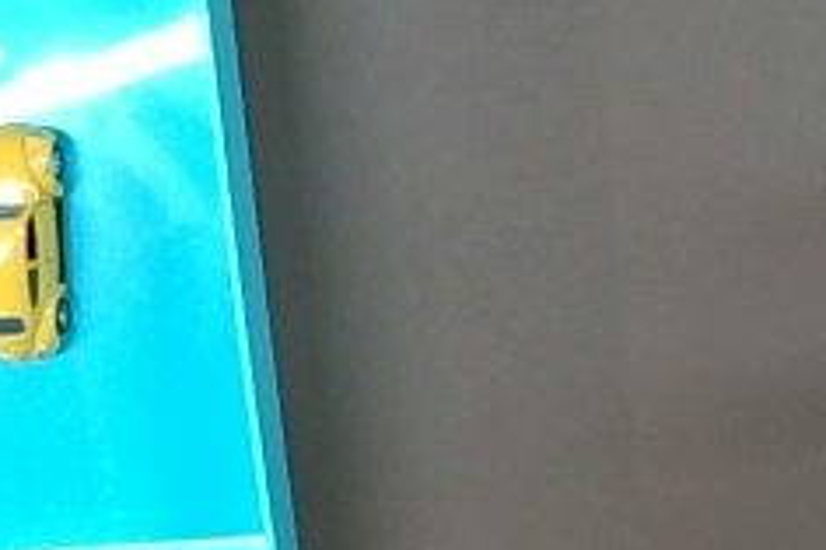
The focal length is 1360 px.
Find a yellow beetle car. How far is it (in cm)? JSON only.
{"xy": [5, 246], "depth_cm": 58.8}
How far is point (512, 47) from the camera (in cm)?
61.0
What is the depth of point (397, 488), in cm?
64.5
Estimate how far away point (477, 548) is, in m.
0.65
